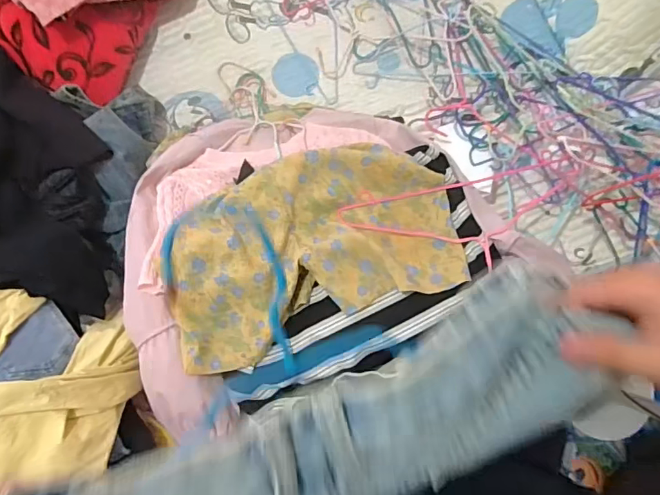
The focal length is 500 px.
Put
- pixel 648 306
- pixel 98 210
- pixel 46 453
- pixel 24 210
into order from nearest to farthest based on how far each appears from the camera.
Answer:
pixel 648 306, pixel 46 453, pixel 24 210, pixel 98 210

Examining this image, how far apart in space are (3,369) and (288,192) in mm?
469

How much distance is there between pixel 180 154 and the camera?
2.792 feet

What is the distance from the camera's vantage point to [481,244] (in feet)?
2.71

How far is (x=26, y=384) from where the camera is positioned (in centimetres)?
63.7

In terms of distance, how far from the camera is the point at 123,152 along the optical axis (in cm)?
84.4

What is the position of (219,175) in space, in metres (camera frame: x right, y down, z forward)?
(-0.190, -0.123, 0.853)

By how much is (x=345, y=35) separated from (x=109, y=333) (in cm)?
70.5

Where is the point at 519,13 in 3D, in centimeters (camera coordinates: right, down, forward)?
(36.7, -45.5, 100.2)

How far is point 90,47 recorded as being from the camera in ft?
2.85

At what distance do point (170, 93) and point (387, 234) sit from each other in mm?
503

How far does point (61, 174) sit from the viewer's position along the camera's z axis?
2.571 feet

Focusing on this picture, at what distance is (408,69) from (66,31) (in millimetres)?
628

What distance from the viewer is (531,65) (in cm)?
98.4

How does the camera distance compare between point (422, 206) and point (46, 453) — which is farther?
point (422, 206)

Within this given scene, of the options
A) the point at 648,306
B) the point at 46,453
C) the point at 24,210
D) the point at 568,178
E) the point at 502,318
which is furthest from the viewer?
the point at 568,178

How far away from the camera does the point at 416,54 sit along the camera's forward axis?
3.203 feet

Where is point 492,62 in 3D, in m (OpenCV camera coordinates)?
(0.304, -0.347, 0.961)

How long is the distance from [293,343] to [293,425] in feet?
1.85

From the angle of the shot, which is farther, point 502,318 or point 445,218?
point 445,218

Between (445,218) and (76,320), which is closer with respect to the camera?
(76,320)

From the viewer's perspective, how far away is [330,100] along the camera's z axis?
987 mm

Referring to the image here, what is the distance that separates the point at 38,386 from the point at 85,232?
26.0 cm
